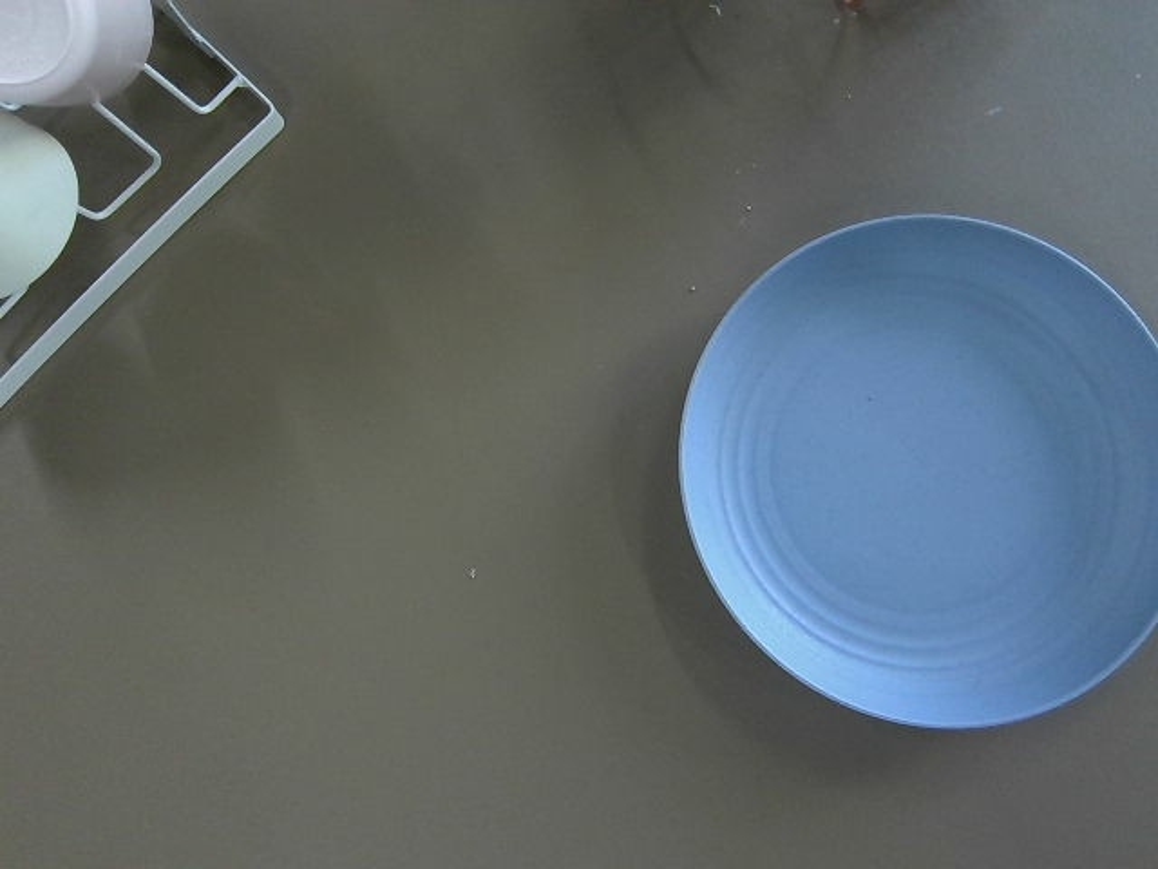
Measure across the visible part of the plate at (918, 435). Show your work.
Actual span ≈ 22.5 cm
Edges: (919, 216), (919, 725)
Span in the image = 725 − 216 = 509 px
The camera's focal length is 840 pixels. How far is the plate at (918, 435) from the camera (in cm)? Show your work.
Depth = focal length × actual span ÷ span in the image = 840 × 22.5 ÷ 509 = 37.1 cm
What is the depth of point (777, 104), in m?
0.42
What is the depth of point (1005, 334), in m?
0.40
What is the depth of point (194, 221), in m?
0.42
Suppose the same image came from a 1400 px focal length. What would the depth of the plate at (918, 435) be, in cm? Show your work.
Depth = focal length × actual span ÷ span in the image = 1400 × 22.5 ÷ 509 = 61.9 cm
